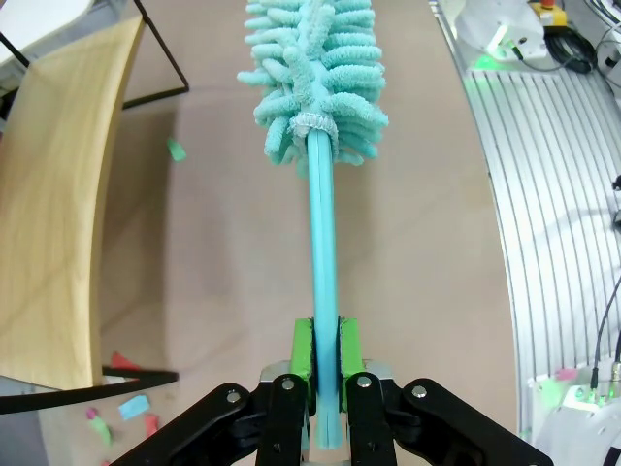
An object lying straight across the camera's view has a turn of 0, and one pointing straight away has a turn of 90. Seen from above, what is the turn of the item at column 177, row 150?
~57°

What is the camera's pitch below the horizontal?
~74°

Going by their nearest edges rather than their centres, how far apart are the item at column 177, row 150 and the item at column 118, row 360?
~10 in

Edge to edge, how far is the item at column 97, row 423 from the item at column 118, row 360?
~3 in

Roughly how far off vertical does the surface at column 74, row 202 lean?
~90°

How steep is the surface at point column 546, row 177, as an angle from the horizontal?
~0°

